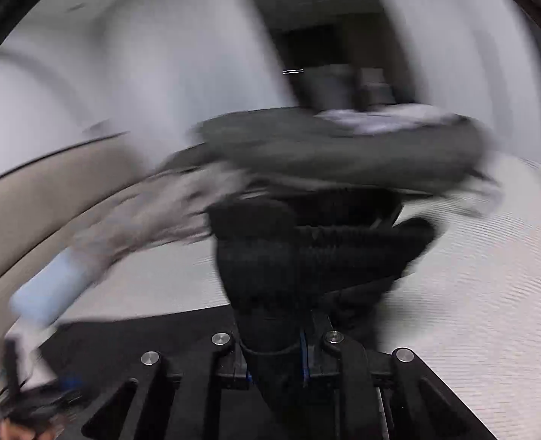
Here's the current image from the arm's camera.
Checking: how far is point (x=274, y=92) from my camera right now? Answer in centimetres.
144.4 cm, roughly.
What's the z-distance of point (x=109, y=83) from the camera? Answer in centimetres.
149.0 cm or so.
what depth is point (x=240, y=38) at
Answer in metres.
Somewhere near 1.274 m.
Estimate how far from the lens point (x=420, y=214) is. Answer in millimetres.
390 mm or so.
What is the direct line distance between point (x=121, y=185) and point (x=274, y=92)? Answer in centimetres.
Approximately 132.3 cm.
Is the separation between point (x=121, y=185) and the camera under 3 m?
yes
